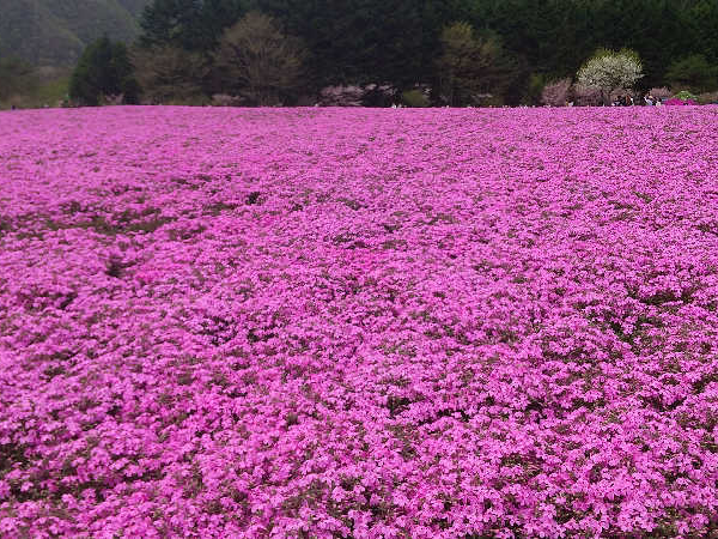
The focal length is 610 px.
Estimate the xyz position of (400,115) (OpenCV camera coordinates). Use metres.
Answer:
(2.13, -7.91, 31.23)

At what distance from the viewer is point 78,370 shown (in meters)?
9.44

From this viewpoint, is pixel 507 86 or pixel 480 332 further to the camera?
pixel 507 86

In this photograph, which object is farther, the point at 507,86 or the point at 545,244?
the point at 507,86

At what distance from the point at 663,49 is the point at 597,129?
49.1m

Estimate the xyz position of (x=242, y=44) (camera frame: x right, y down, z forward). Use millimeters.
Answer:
(-11276, -21712, 58930)

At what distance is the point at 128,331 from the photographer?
1036 cm

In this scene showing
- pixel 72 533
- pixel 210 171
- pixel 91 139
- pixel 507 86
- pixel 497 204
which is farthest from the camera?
pixel 507 86

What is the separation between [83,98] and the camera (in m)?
71.3

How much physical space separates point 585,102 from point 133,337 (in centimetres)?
4785

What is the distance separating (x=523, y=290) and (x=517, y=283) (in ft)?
1.51

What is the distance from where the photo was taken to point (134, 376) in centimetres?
892

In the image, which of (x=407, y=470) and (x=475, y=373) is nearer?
(x=407, y=470)

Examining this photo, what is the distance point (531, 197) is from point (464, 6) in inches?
2305

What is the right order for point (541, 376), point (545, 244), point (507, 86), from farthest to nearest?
point (507, 86)
point (545, 244)
point (541, 376)

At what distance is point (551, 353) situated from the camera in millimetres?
9026

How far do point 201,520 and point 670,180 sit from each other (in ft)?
46.5

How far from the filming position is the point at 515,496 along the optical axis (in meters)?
6.47

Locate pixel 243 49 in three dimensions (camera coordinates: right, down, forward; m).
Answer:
(-11.09, -21.12, 58.58)

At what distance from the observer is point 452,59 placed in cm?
5776

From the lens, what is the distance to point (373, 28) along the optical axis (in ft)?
197

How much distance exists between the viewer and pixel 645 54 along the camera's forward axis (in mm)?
62237

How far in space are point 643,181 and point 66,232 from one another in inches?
571
